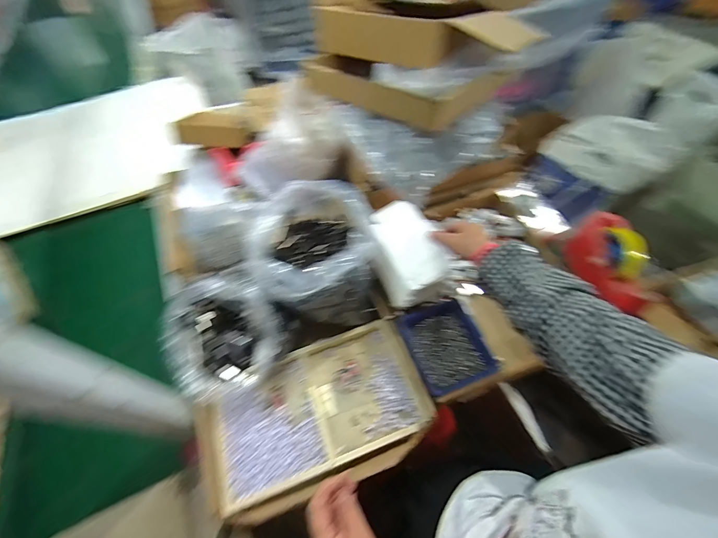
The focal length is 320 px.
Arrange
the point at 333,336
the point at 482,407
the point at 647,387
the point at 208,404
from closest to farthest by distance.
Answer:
the point at 647,387
the point at 208,404
the point at 333,336
the point at 482,407

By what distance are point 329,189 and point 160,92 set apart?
1.03 metres

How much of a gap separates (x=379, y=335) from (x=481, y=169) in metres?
0.53

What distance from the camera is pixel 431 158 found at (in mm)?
639

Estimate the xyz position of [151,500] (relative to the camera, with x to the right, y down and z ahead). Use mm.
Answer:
(-314, 350, 477)

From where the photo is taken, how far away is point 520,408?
0.86 metres

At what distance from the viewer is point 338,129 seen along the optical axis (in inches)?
25.86

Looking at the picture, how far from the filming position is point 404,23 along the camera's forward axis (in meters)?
0.63

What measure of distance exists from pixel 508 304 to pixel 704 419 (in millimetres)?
205

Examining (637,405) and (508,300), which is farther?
(508,300)

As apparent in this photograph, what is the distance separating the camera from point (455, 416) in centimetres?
85.2

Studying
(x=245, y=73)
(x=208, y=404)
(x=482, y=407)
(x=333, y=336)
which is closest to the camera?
(x=208, y=404)

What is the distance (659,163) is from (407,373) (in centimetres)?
131.6

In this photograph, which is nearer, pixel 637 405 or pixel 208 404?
pixel 637 405

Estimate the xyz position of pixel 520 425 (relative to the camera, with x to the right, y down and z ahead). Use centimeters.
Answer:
(42.9, 41.5, 83.8)

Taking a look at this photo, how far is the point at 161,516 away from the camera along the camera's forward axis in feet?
1.54

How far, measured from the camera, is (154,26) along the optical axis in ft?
5.45

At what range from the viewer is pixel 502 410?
852mm

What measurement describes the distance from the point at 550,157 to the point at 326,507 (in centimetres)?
134.3

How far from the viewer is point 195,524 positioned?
46.8 centimetres

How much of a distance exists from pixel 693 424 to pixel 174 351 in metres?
0.63

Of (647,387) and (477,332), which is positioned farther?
(477,332)

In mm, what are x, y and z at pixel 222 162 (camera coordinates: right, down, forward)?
(-351, -275, 815)
